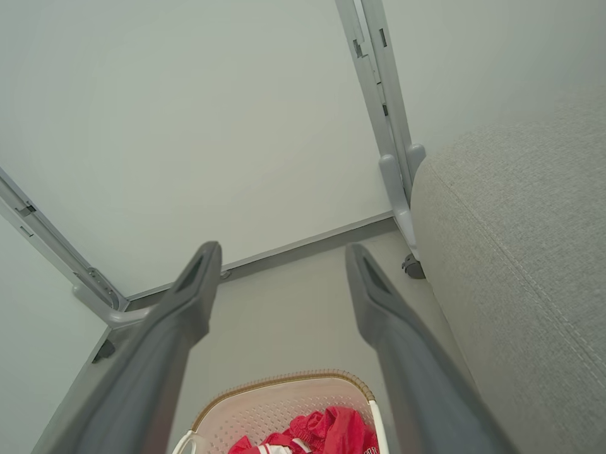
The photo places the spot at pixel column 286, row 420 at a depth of 20 inches.
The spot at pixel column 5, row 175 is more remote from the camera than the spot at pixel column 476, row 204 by 16 inches.
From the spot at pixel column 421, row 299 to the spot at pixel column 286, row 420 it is 15 inches.
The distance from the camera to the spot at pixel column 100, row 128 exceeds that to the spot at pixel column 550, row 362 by 19 inches.
